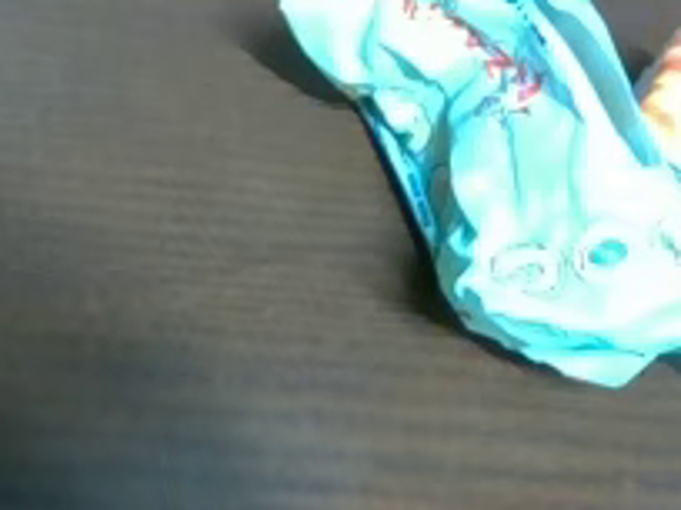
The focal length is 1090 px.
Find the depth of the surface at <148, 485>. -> 7.7 in.
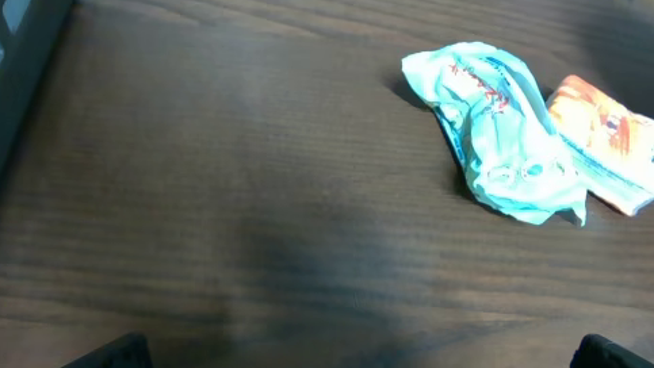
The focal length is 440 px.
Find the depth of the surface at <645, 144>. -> 8.7 in.
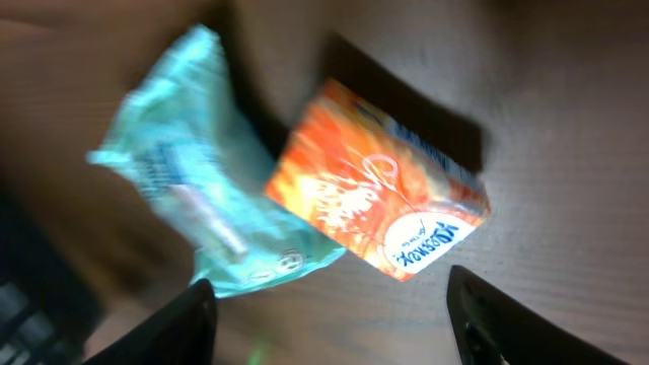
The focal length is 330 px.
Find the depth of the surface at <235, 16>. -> 5.1 in.
